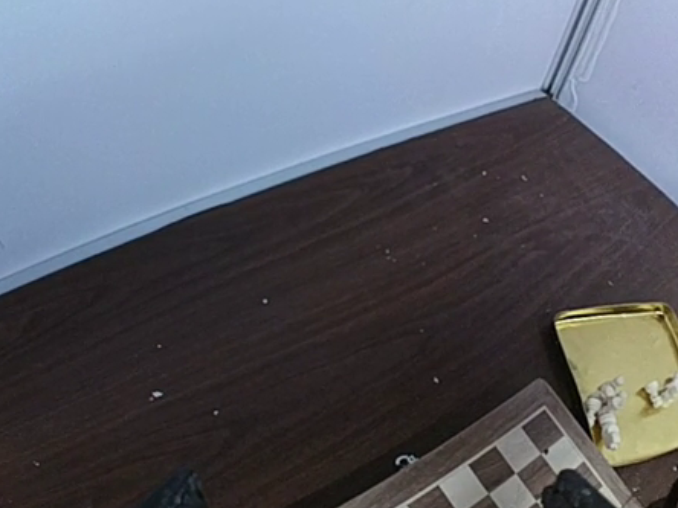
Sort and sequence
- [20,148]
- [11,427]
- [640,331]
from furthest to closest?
1. [640,331]
2. [20,148]
3. [11,427]

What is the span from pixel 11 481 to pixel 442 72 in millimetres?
689

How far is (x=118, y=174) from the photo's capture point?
0.492 metres

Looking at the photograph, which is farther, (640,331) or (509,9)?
(509,9)

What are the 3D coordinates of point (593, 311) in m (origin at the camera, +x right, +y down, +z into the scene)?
(0.278, 0.066, 0.515)

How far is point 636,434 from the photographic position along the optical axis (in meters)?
0.434

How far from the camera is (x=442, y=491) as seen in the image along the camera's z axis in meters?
0.367

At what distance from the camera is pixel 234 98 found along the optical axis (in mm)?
513

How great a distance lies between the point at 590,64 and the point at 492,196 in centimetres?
39.2

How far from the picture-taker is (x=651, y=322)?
524 millimetres

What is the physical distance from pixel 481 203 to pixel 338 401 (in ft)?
1.035

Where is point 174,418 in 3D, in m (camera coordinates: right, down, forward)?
(-0.141, 0.141, 0.411)

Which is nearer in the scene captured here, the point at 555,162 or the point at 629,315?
the point at 629,315

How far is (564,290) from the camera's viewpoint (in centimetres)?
54.3

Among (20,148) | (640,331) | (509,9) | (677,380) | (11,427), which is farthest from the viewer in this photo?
(509,9)

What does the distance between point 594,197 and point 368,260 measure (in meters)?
0.353

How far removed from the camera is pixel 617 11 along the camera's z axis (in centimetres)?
69.5

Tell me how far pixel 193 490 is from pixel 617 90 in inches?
35.34

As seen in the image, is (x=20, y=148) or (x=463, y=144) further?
(x=463, y=144)

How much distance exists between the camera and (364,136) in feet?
2.210

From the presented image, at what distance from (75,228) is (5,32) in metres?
0.231

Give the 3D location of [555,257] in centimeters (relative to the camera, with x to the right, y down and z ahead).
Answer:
(25.6, 0.5, 57.3)

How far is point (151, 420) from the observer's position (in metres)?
0.407
